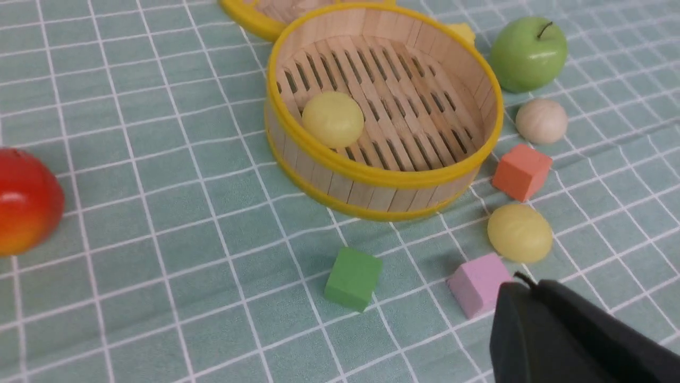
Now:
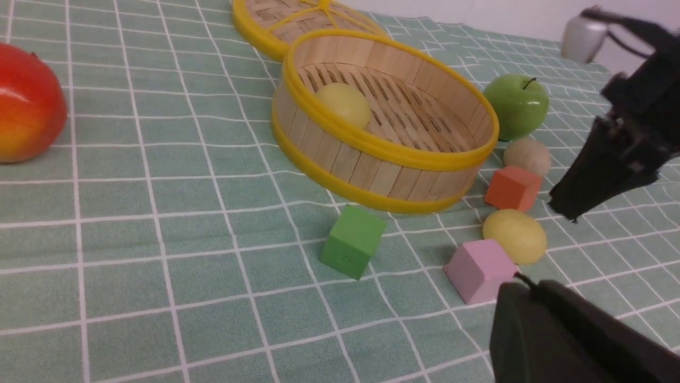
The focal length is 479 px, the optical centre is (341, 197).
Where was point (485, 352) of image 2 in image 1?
[485, 373]
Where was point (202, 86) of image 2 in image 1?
[192, 100]
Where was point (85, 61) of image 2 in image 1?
[73, 98]
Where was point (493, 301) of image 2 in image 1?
[492, 311]
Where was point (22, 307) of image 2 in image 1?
out of view
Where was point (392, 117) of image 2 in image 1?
[390, 105]
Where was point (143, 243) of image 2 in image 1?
[157, 312]
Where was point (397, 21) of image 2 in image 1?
out of view
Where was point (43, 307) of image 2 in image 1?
out of view
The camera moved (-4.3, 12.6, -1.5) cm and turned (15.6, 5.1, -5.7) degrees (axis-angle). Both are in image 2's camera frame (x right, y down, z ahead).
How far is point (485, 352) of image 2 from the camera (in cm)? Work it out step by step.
Same point in image 1: (485, 373)
Lens distortion: small
Corrected for the turn = (485, 373) rotated by (-15.6, -5.1, 5.7) degrees = (431, 550)
Disparity in y = 550 − 352 = 198 px
Pixels from centre = 550 − 197 = 353 px
Depth = (focal length × move down − pixels from centre × move ahead) ÷ disparity = (479 × 12.6 − 353 × (-1.5)) ÷ 198 = (6035.4 − (-529.5)) ÷ 198 = 6564.9 ÷ 198 = 33.2 cm
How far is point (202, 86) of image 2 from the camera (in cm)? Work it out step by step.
Same point in image 1: (192, 100)
Lens distortion: small
Corrected for the turn = (192, 100) rotated by (-15.6, -5.1, 5.7) degrees = (152, 214)
Disparity in y = 214 − 86 = 128 px
Pixels from centre = 214 − 197 = 17 px
Depth = (focal length × move down − pixels from centre × move ahead) ÷ disparity = (479 × 12.6 − 17 × (-1.5)) ÷ 128 = (6035.4 − (-25.5)) ÷ 128 = 6060.9 ÷ 128 = 47.4 cm
